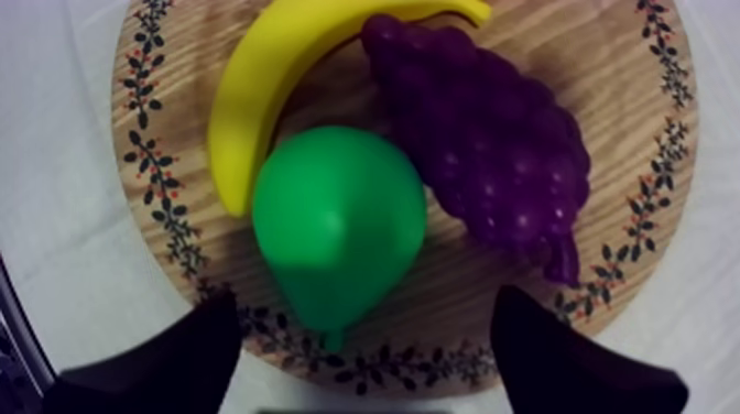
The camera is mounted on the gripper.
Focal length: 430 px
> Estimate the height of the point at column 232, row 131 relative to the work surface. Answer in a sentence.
Measured up from the work surface, the point at column 232, row 131 is at 1.1 inches.
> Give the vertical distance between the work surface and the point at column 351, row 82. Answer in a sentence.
Relative to the work surface, the height of the point at column 351, row 82 is 0.0 inches.
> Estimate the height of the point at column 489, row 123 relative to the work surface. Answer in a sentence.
Relative to the work surface, the height of the point at column 489, row 123 is 1.9 inches.
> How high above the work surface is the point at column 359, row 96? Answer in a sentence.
The point at column 359, row 96 is 0.0 inches above the work surface.
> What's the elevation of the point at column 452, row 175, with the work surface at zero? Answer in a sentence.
Relative to the work surface, the height of the point at column 452, row 175 is 1.5 inches.
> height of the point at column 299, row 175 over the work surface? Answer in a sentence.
Measured up from the work surface, the point at column 299, row 175 is at 2.1 inches.
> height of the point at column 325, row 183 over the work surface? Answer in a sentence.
Relative to the work surface, the height of the point at column 325, row 183 is 2.1 inches.
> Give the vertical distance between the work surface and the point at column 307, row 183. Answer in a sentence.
The point at column 307, row 183 is 2.1 inches above the work surface.
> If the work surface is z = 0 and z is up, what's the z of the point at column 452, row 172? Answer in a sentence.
Measured up from the work surface, the point at column 452, row 172 is at 1.6 inches.
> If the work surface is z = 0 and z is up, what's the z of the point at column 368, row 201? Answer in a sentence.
The point at column 368, row 201 is 2.0 inches above the work surface.
